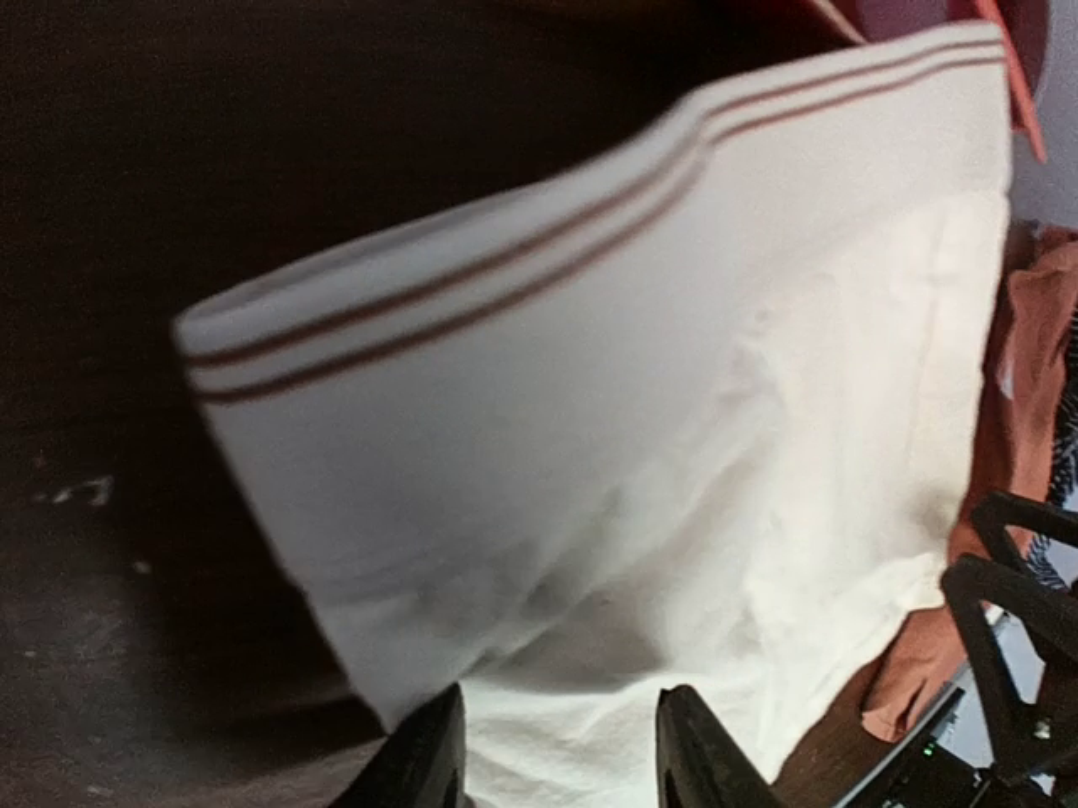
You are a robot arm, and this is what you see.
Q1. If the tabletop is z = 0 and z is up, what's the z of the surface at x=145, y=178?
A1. 0.0 inches.

